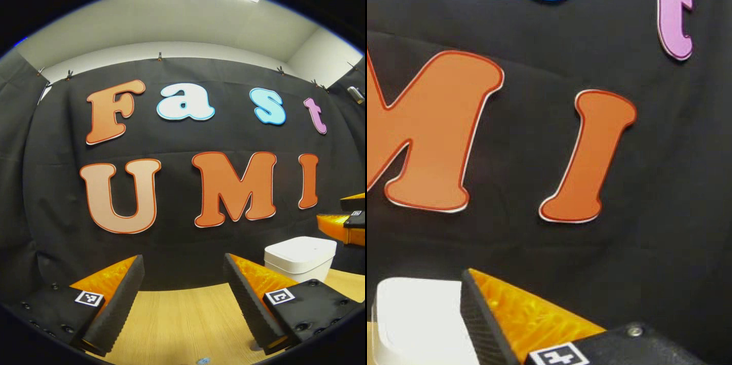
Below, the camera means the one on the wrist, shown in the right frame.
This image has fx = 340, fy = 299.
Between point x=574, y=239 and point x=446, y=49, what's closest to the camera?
point x=446, y=49
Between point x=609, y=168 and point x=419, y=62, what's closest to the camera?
point x=419, y=62
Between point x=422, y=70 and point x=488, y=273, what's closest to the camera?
point x=422, y=70
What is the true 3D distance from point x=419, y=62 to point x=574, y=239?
0.511 meters
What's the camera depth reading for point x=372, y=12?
0.366 meters
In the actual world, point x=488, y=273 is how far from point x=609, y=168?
0.337 meters
